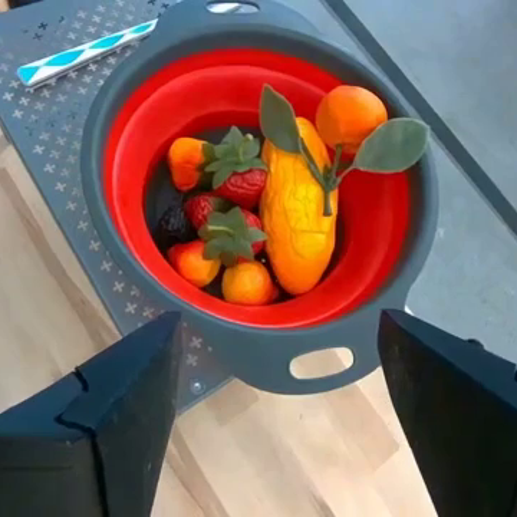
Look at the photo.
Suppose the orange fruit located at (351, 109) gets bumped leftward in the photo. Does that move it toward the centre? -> yes
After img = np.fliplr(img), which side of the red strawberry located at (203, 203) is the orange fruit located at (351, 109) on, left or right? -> left
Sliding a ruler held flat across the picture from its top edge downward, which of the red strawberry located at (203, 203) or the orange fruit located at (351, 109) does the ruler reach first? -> the orange fruit
